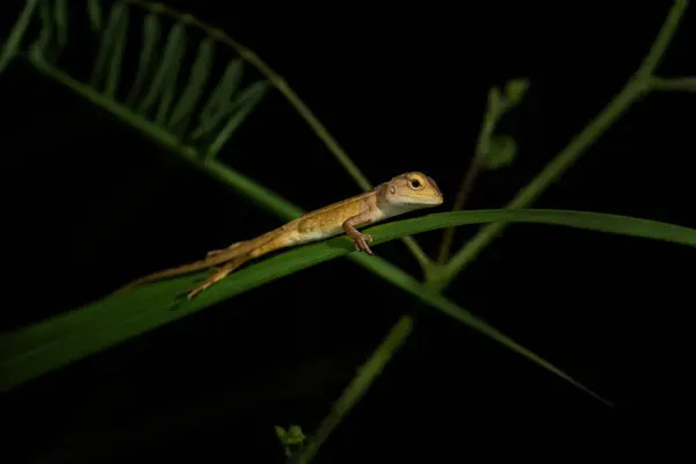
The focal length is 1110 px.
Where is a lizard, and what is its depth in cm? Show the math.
Location: (316, 227)
Opposite edges: (118, 290), (436, 186)
Size in pixels = √((436 − 118)² + (290 − 186)²) = 335 px
Physical size ≈ 7.5 cm
Depth = focal length × physical size / size in pixels = 1110 × 7.5 / 335 = 24.9 cm
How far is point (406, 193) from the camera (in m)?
0.25
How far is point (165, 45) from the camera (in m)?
0.26
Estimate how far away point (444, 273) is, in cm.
25.8
